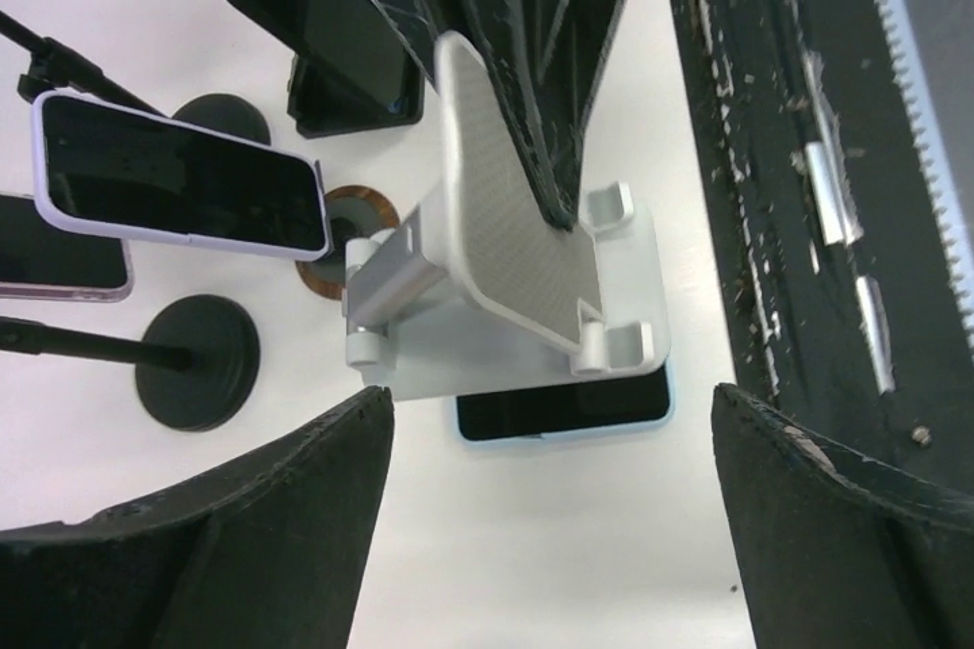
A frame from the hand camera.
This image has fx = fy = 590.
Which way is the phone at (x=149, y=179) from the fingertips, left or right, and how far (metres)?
0.217 metres to the left

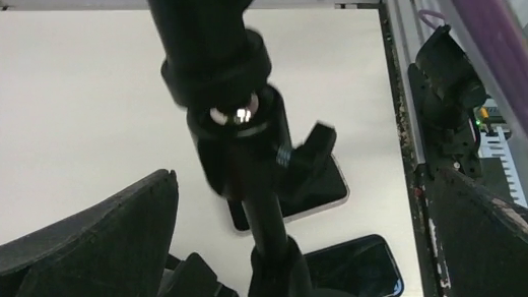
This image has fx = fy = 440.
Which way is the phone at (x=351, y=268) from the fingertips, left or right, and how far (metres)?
0.050 metres to the right

